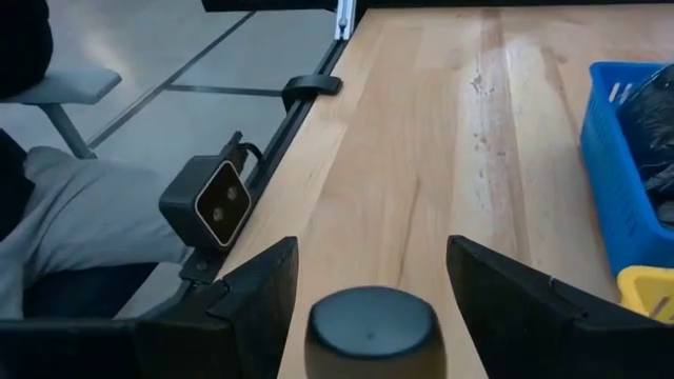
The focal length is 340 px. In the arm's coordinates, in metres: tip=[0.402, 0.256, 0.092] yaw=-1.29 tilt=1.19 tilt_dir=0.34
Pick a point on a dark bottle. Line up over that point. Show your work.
Dark bottle: at (373, 340)
Going straight down, the gripper lands at: (385, 357)
Gap right in the picture ≈ 0.000 m
Gap up in the picture ≈ -0.037 m (measured in the arm's xy plane; from this camera angle, the point appears above the landing spot)
Picture right, in the arm's axes = (cos(yaw), sin(yaw)) = (cos(-1.29), sin(-1.29)) = (0.277, -0.961)
Picture up, in the arm's axes = (-sin(yaw), cos(yaw)) = (0.961, 0.277)
Move = gap right · picture right + gap up · picture up = 0.000 · (0.277, -0.961) + (-0.037) · (0.961, 0.277) = (-0.036, -0.010) m
Goal = tip + move = (0.402, 0.256) + (-0.036, -0.010) = (0.366, 0.246) m
Distance to move = √((-0.036)² + (-0.010)²) = 0.037 m
Lined up before moving (within 0.02 m)? 0.037 ≥ 0.02, so no
